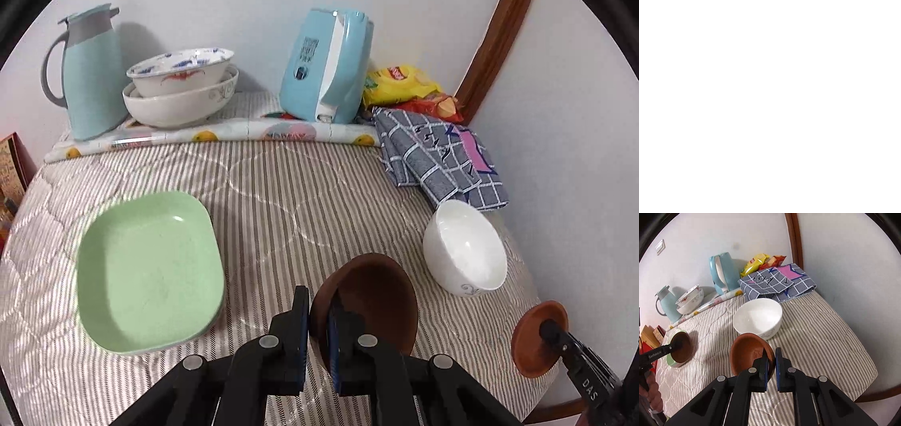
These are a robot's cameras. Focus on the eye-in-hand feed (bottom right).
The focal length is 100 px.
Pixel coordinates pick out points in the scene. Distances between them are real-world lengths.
dist the spot at pixel <715, 376> to the spot at pixel <741, 315>? Reply in plain English.
The estimated distance from the spot at pixel <741, 315> to the spot at pixel <715, 376> is 179 mm.
Could you tell me how far apart the white ceramic bowl @ <758, 316> and the small terracotta-coloured round dish @ <748, 352> really are? Reply in plain English.
distance from the white ceramic bowl @ <758, 316> to the small terracotta-coloured round dish @ <748, 352> is roughly 165 mm
What is the depth value of the spot at pixel <699, 260>? Reply in plain English.
The spot at pixel <699, 260> appears at a camera distance of 380 mm.
Does the camera see the spot at pixel <806, 326> from a shorter distance than the small terracotta-coloured round dish @ <748, 352>? (Y/N)
N.
distance from the spot at pixel <806, 326> to the spot at pixel <823, 261>? Reply in plain English.
The segment joining the spot at pixel <806, 326> and the spot at pixel <823, 261> has a length of 354 mm.
Find the distance between the white ceramic bowl @ <758, 316> and the camera. Reply in plain English.
Judging by eye, the white ceramic bowl @ <758, 316> is 281 mm from the camera.
If you measured straight from the spot at pixel <726, 271> to the spot at pixel <699, 260> with a ruler, what would you get? Reply in plain English.
The estimated distance from the spot at pixel <699, 260> to the spot at pixel <726, 271> is 251 mm.
At what distance from the camera does the spot at pixel <741, 315> appear? Reply in plain English.
The spot at pixel <741, 315> is at a depth of 262 mm.
